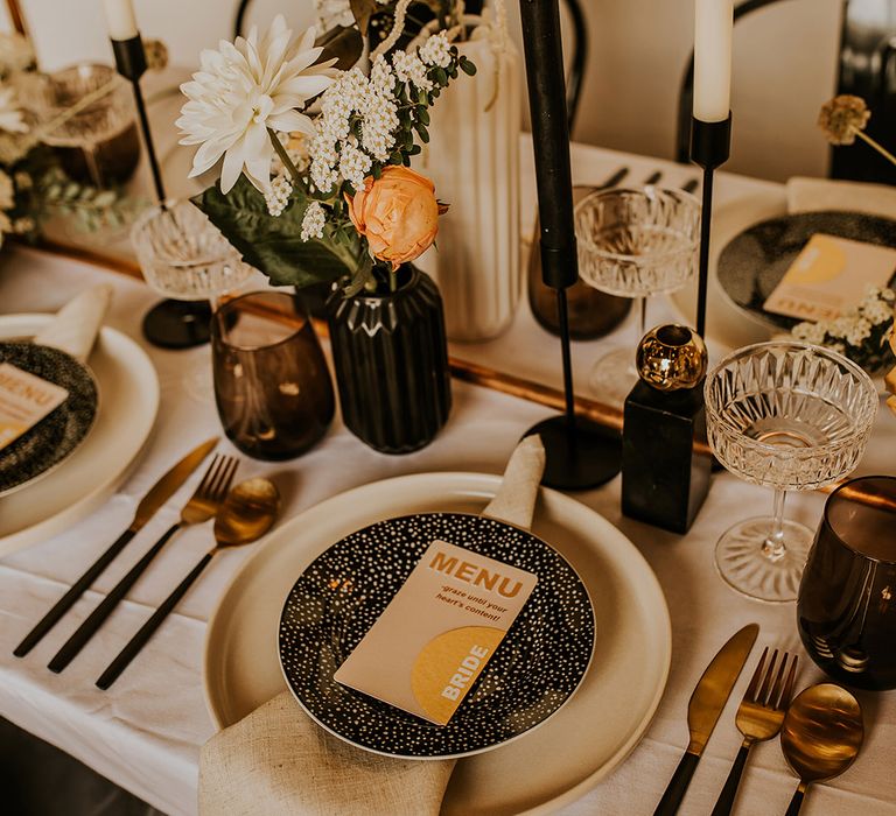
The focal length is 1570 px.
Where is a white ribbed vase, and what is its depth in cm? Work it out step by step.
Pixel: (477, 190)
Endpoints: (475, 339), (480, 20)
Span in the image = √((480 − 475)² + (339 − 20)²) = 319 px
Real span ≈ 23.5 cm
Distance from the camera = focal length × real span ÷ span in the image = 1570 × 23.5 ÷ 319 = 115.7 cm
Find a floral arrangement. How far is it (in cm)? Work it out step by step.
Pixel: (320, 154)
Endpoints: (222, 42), (413, 259)
Span in the image = √((413 − 222)² + (259 − 42)²) = 289 px
Real span ≈ 17.7 cm
Distance from the camera = focal length × real span ÷ span in the image = 1570 × 17.7 ÷ 289 = 96.2 cm
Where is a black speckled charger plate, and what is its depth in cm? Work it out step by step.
Pixel: (368, 592)
Endpoints: (279, 634), (592, 641)
Span in the image = √((592 − 279)² + (641 − 634)²) = 313 px
Real span ≈ 19.5 cm
Distance from the camera = focal length × real span ÷ span in the image = 1570 × 19.5 ÷ 313 = 97.8 cm
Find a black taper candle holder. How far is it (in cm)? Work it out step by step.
Pixel: (168, 311)
Endpoints: (128, 39), (182, 346)
Span in the image = √((182 − 128)² + (346 − 39)²) = 312 px
Real span ≈ 26.1 cm
Distance from the camera = focal length × real span ÷ span in the image = 1570 × 26.1 ÷ 312 = 131.3 cm
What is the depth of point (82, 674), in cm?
102.5
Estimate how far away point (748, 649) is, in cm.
98.7
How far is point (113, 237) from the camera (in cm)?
144.2
